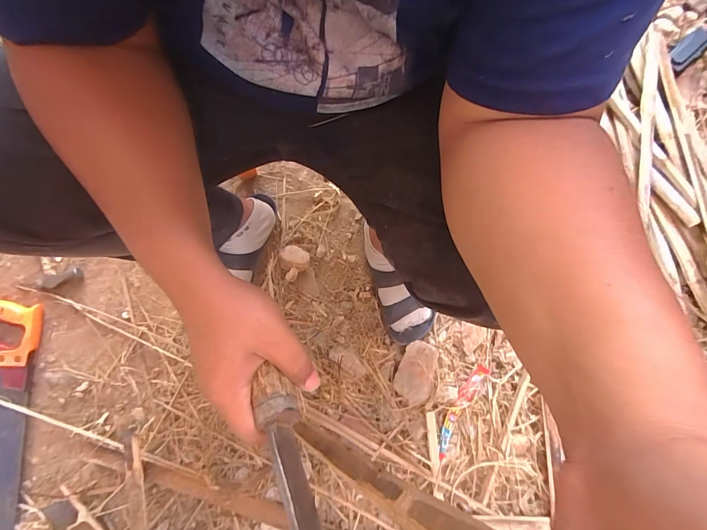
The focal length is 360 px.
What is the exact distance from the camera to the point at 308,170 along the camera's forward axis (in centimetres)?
76.5

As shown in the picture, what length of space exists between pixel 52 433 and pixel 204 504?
0.305 meters

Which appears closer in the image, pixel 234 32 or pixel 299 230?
pixel 234 32

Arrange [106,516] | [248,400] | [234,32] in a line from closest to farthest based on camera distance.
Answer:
[248,400], [234,32], [106,516]

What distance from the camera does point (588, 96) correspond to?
0.722 ft

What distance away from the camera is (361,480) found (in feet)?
0.959

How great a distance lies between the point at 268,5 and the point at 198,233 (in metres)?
0.181

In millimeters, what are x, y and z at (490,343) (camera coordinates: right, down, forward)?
(269, 155, 699)

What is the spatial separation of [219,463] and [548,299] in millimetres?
659

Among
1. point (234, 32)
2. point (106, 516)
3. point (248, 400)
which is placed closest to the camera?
point (248, 400)

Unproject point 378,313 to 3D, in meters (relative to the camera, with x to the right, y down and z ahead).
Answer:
(0.050, 0.096, 0.710)

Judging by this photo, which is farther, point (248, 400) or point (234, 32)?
point (234, 32)

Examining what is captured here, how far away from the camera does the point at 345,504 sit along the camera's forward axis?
625 millimetres

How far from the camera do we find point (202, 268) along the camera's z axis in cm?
26.5

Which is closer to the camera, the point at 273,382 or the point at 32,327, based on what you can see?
the point at 273,382

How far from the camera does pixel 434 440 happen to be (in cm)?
64.4

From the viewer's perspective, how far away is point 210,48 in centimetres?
30.6

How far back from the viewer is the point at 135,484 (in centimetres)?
56.7

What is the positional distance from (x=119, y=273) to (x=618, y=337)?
0.785 meters

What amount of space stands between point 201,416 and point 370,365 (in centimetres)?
32.4

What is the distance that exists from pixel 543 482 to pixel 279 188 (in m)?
0.747

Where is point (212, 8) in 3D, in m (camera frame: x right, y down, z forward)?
(-0.110, -0.199, 0.277)

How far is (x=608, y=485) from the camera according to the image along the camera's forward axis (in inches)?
4.55
